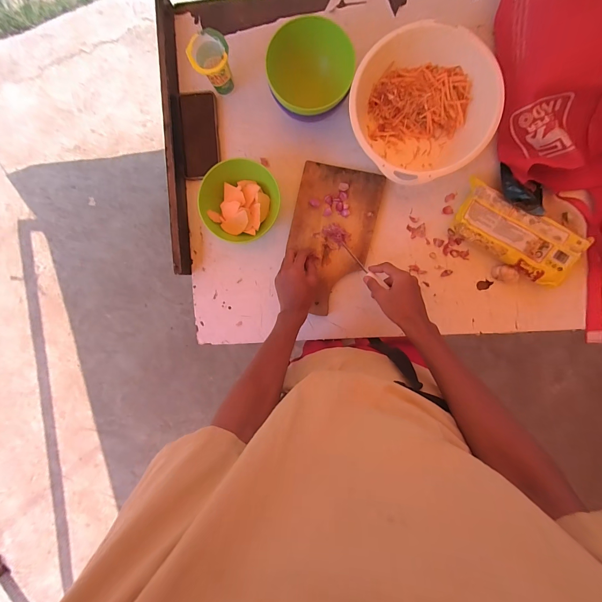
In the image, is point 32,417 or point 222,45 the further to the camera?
point 32,417

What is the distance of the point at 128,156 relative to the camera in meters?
1.38

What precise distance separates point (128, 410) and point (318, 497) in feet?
5.04

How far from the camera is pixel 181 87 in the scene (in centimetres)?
62.2

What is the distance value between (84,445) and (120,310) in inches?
28.24

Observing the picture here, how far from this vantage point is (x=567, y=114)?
20.22 inches

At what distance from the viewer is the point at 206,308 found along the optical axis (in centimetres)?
65.2

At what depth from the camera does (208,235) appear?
25.02 inches

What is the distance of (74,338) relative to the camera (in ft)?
4.87

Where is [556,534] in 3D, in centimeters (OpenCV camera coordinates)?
(17.9, 16.4, 21.1)

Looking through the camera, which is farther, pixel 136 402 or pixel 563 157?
pixel 136 402

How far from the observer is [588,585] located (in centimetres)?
17.5

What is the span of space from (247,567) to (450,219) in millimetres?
621

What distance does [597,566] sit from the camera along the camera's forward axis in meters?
0.19

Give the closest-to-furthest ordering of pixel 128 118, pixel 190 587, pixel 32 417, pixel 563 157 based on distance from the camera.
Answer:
pixel 190 587 < pixel 563 157 < pixel 128 118 < pixel 32 417

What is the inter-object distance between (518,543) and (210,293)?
1.934ft

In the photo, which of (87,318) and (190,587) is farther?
(87,318)

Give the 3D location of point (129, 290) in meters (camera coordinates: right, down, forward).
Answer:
(-0.826, -0.053, 1.450)

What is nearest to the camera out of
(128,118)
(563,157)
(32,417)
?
(563,157)

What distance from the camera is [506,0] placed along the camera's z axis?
1.729 feet

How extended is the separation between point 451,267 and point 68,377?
1.76 metres

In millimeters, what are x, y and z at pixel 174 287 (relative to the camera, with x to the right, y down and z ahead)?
(-592, -64, 1410)

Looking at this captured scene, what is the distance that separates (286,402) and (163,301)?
1.27m
